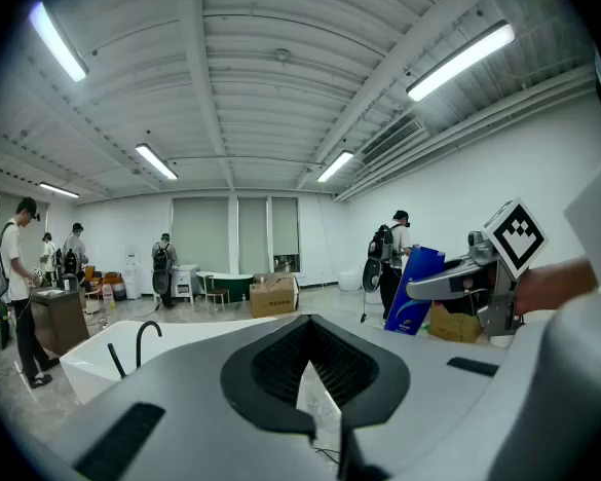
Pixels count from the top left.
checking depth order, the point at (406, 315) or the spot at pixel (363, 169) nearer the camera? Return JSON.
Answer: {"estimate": "point at (406, 315)"}
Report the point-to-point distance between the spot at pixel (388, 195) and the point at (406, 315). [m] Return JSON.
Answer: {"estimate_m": 3.62}
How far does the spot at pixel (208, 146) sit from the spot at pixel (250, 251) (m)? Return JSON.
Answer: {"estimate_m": 2.68}
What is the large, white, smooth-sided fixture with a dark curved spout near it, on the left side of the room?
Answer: A white bathtub
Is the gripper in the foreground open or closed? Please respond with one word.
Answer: Open
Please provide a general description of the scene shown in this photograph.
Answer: The photograph shows a large room with white walls, a ribbed white ceiling and long strip lights, viewed through a wide-angle lens. Several people, some wearing caps and backpacks, stand around the room among a white bathtub, a brown cabinet and cardboard boxes. Part of a grey device with black edging fills the foreground, and another device bearing a black-and-white marker is held at the right.
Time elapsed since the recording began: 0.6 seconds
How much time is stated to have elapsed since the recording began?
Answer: The stated elapsed time is 0.6 seconds.
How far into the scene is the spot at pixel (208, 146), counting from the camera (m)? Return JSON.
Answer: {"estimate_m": 2.20}
